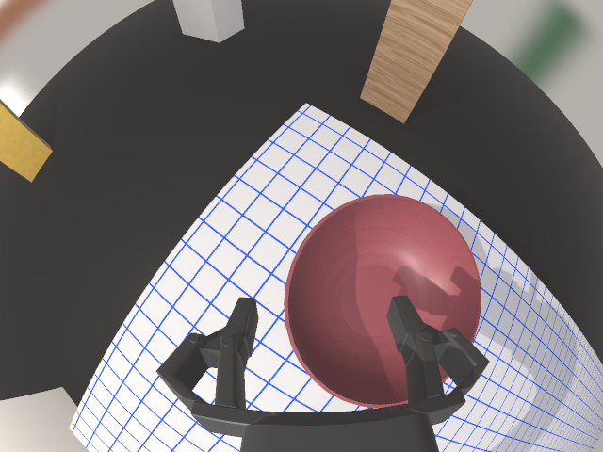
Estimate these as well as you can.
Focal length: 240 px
I'm trying to figure out if the bowl at (362, 286) or pixel (236, 34) is closer to the camera. Which? Answer: The bowl at (362, 286).
I'm trying to figure out if pixel (372, 29) or pixel (220, 88) is closer to the camera. Which? Answer: Pixel (220, 88).
I'm trying to figure out if pixel (160, 125) or pixel (339, 165) is closer to the camera. Which? Answer: Pixel (339, 165).
